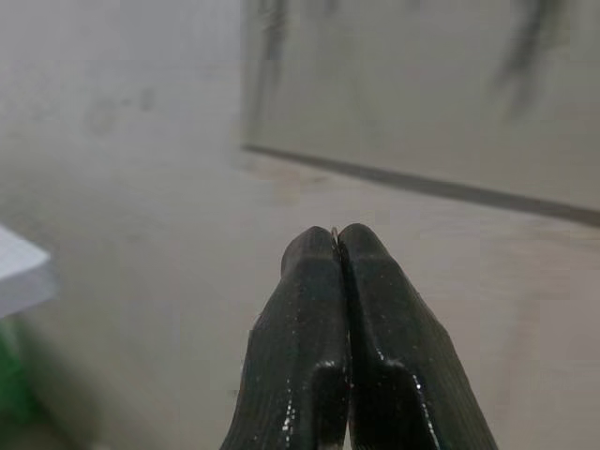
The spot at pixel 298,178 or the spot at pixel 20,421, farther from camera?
the spot at pixel 20,421

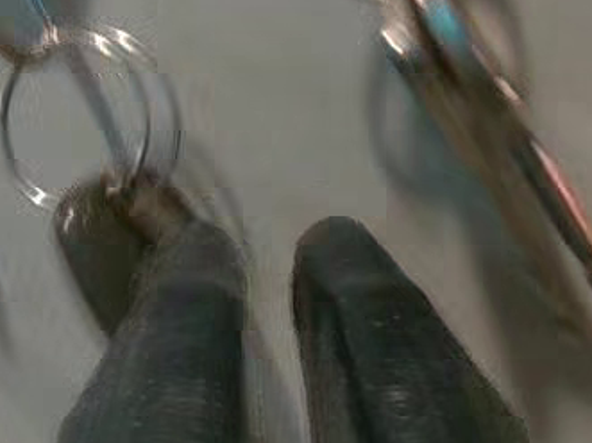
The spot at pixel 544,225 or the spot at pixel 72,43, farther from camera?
the spot at pixel 72,43

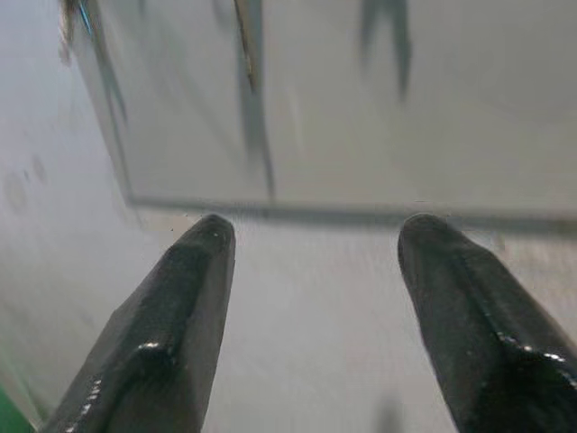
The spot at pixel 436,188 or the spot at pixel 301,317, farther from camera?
the spot at pixel 301,317

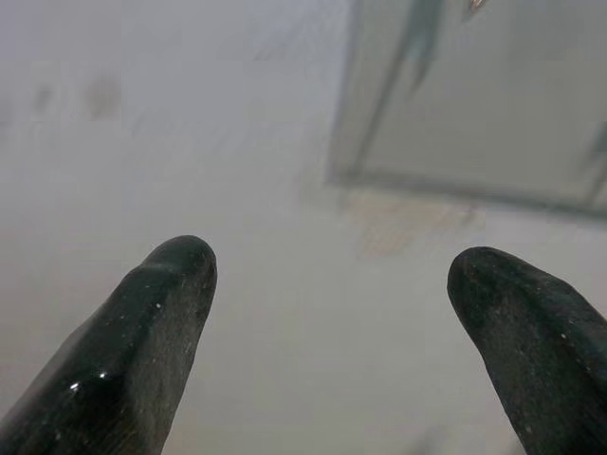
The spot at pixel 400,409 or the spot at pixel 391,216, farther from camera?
the spot at pixel 400,409

